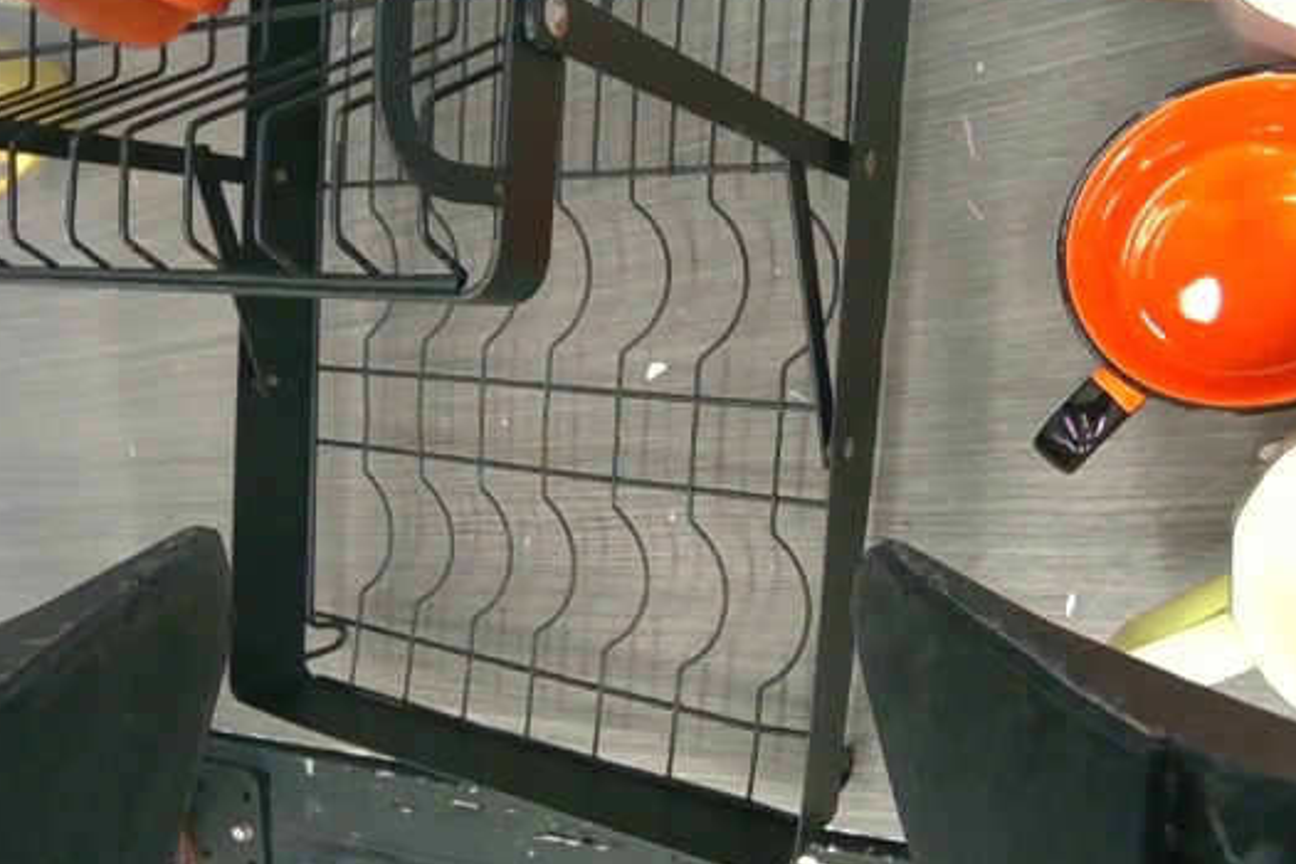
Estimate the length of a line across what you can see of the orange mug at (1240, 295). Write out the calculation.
True size ≈ 8.6 cm
Endpoints: (1180, 90), (1273, 407)
Size in the image = √((1273 − 1180)² + (407 − 90)²) = 330 px
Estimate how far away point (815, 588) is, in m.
0.404
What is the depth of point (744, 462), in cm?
41.8
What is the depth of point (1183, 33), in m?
0.347
